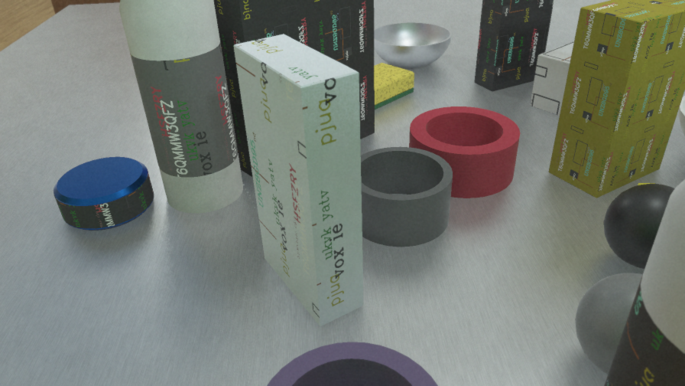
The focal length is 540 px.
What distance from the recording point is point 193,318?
0.404m

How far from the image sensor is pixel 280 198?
14.81 inches

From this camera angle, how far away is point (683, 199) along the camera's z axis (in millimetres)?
176

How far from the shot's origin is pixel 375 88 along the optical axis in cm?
69.1

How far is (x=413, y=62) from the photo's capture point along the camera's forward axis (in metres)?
0.796

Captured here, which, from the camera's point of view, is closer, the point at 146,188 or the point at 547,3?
the point at 146,188

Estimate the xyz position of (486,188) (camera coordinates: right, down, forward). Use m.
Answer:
(0.138, -0.004, 0.521)

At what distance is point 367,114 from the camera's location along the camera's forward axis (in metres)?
0.626

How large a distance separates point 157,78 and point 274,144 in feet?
0.515

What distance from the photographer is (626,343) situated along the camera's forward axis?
209 millimetres

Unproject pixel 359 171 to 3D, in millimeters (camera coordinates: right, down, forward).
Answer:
(11, -14, 344)

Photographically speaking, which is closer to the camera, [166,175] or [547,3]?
[166,175]

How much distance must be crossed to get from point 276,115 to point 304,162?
0.038 metres

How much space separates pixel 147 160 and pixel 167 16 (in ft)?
0.759

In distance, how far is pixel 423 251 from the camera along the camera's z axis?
460 mm

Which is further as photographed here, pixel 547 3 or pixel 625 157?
pixel 547 3

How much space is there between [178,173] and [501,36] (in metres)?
0.448
